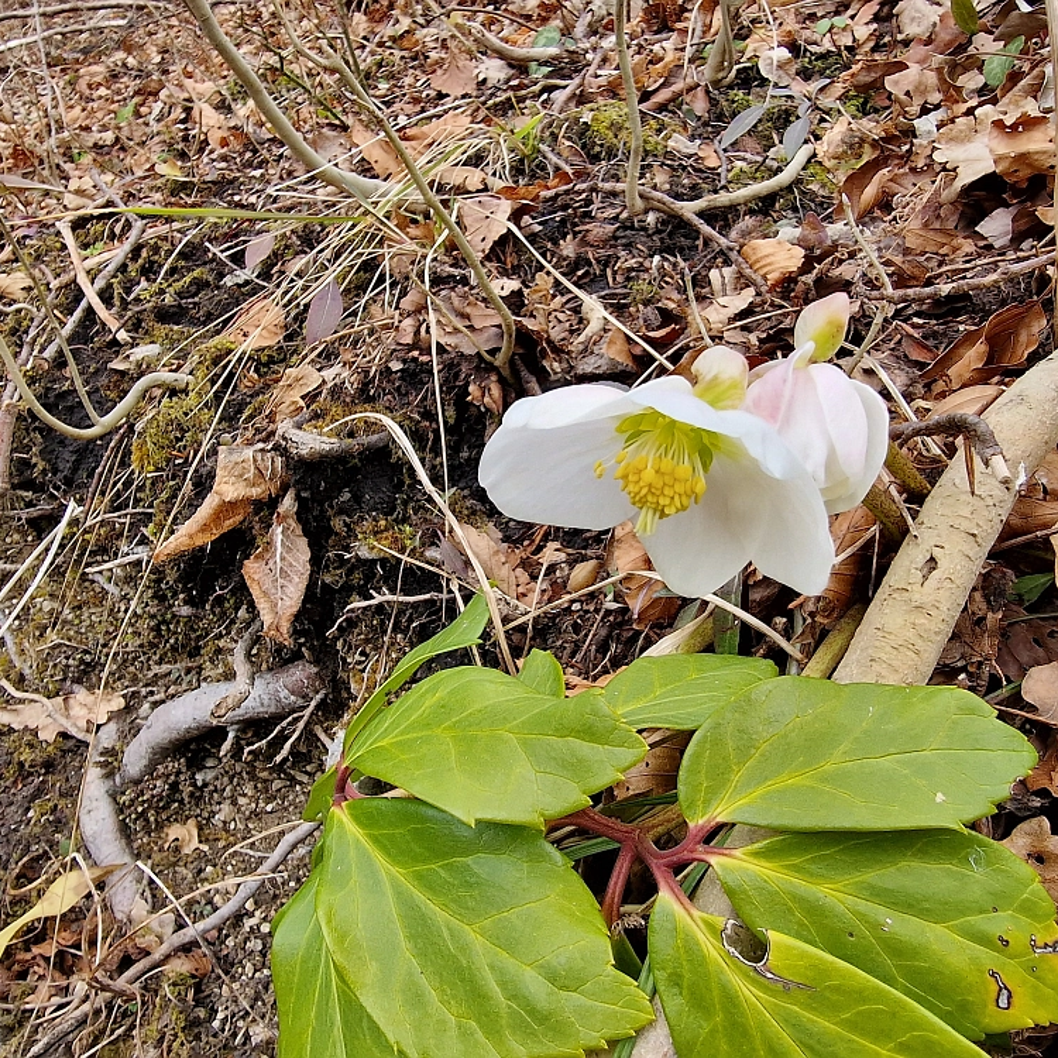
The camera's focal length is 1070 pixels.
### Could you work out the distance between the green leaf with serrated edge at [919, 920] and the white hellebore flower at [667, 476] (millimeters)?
113 mm

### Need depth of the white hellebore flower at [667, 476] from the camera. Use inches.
10.3 in

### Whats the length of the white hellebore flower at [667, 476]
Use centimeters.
8.4 cm

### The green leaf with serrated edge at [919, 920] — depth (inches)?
8.7 in

